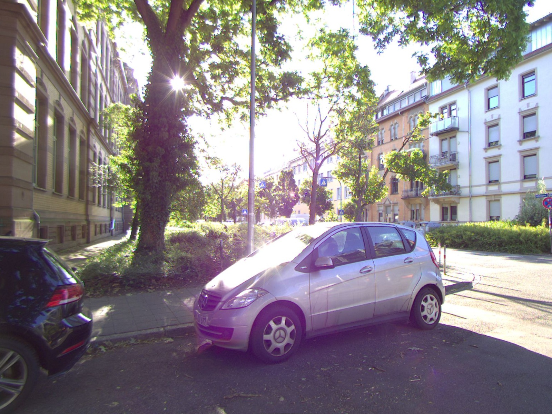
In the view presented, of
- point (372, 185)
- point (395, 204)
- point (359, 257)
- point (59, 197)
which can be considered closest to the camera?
point (359, 257)

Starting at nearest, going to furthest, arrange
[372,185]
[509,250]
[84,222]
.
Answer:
[509,250], [84,222], [372,185]

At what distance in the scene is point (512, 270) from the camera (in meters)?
10.1

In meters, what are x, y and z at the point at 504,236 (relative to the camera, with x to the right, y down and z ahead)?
(12.35, 1.52, 17.88)

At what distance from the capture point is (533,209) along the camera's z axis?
19646 mm

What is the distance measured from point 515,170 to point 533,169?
153 centimetres

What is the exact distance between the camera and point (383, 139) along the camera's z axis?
1781 inches

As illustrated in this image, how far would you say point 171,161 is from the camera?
1004 cm

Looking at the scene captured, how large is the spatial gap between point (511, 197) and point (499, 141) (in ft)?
16.5

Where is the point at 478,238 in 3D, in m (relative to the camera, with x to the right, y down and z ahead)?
(11.78, 1.77, 19.30)

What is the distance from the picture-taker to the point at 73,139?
1636 centimetres

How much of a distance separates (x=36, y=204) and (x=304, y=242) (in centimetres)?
1082

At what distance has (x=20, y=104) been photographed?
9.61m

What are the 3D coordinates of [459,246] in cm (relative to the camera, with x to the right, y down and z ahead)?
(1054, 219, 1907)

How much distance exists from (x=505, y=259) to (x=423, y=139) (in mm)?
28311

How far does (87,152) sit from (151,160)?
11977 millimetres

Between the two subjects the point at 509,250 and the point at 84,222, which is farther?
the point at 84,222

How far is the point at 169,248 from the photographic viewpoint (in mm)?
9486

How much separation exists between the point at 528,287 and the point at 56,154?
16.5 meters

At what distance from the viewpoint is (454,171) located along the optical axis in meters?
34.0

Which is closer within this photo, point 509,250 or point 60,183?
point 60,183

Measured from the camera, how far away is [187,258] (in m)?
8.40

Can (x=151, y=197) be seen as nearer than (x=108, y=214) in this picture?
Yes
